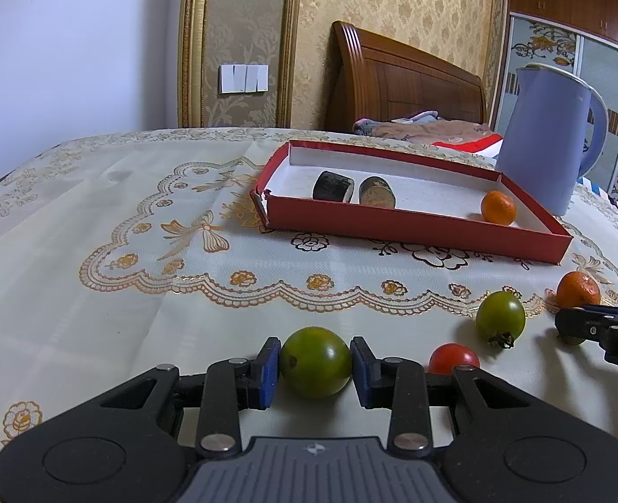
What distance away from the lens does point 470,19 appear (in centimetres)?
182.8

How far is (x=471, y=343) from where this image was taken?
187 millimetres

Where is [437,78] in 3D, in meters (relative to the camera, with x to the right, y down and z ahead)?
(0.747, -1.029, 1.650)

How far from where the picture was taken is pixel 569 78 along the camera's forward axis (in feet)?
1.08

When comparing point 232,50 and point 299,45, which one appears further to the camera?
point 299,45

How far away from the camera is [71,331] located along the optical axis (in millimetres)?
165

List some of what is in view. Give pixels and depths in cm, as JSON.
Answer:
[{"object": "green tomato", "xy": [315, 362], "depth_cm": 13.3}]

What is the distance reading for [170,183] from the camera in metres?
0.37

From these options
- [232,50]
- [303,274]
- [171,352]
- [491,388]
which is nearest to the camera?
[491,388]

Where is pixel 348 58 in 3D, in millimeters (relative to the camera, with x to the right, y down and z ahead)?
(149, -754, 1121)

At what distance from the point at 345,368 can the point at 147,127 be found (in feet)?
3.20

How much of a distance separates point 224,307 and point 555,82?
0.54m

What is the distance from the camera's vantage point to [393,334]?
0.631 ft

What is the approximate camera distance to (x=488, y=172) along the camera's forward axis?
0.43 m

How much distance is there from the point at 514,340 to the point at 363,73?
128.4 centimetres

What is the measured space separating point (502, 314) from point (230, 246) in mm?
205

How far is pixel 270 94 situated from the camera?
1.02 metres

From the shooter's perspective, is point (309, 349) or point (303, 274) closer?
point (309, 349)
